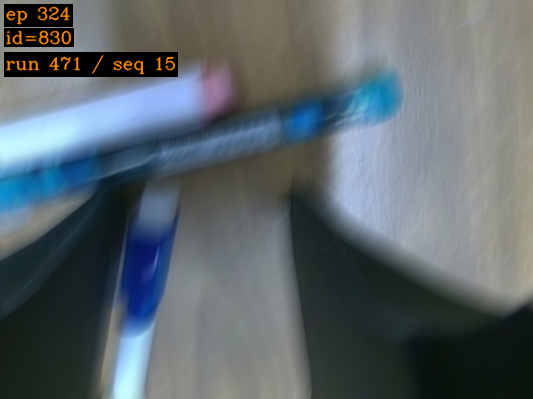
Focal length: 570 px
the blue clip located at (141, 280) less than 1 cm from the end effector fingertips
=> nope
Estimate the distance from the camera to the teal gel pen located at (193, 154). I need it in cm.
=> 13.8 cm
